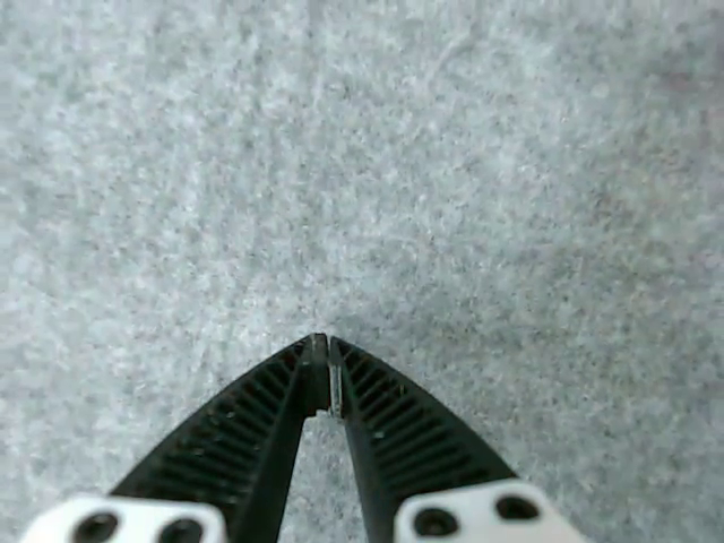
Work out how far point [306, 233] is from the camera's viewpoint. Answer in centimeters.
roughly 13.4 cm
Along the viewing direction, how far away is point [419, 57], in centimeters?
roughly 12.9 cm
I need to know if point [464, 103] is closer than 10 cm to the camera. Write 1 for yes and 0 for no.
0
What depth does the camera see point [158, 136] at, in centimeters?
roughly 13.6 cm
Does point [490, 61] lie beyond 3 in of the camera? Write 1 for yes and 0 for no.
1
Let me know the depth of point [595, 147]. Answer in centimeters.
roughly 12.6 cm
